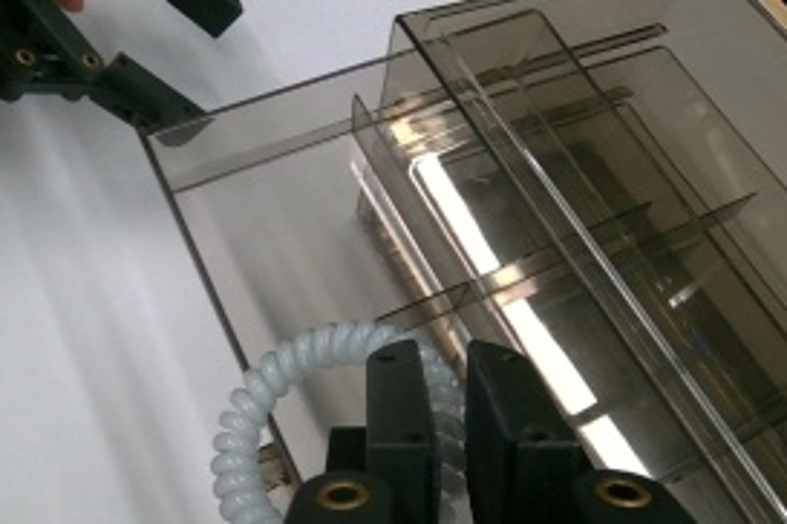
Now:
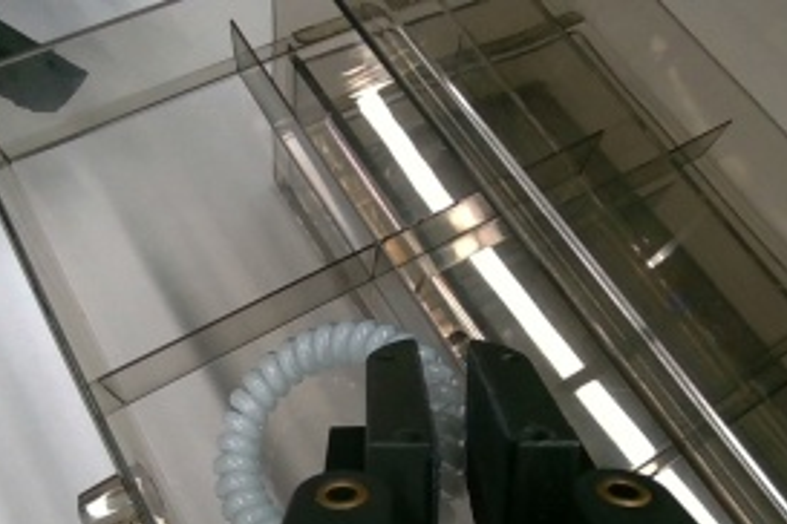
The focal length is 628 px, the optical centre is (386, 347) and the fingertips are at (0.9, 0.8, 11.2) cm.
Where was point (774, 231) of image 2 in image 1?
out of view
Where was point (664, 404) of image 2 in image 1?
[691, 423]
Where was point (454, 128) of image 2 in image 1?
[524, 179]
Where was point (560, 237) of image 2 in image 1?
[609, 279]
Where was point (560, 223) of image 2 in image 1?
[610, 267]
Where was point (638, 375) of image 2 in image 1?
[671, 399]
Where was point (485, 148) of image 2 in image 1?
[553, 203]
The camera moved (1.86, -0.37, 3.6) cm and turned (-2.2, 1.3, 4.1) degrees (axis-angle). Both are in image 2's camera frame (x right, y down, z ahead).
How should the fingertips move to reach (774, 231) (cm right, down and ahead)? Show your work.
Same point in image 1: out of view, so can't triangulate
Depth by eye ≈ 21.3 cm
Right of the camera ≈ 13.3 cm
Down from the camera ≈ -4.0 cm
From the fingertips = (right, down, depth) - fingertips = (13.3, -4.0, 21.3) - (0.9, 0.8, 11.2) = (12.4, -4.8, 10.1) cm
Would the fingertips close on that exact spot? no
